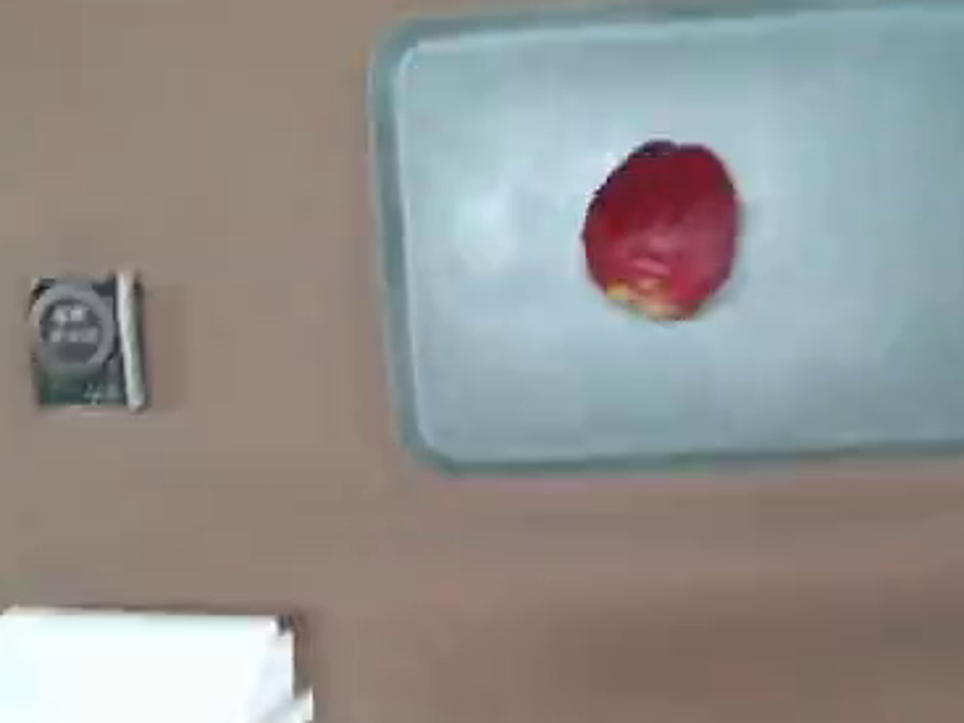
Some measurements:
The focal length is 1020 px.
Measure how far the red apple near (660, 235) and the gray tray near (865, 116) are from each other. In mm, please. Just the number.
140
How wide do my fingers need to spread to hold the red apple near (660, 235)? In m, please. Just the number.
0.077
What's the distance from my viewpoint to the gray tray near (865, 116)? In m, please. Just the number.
0.543
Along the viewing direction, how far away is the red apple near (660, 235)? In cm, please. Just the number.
49.9
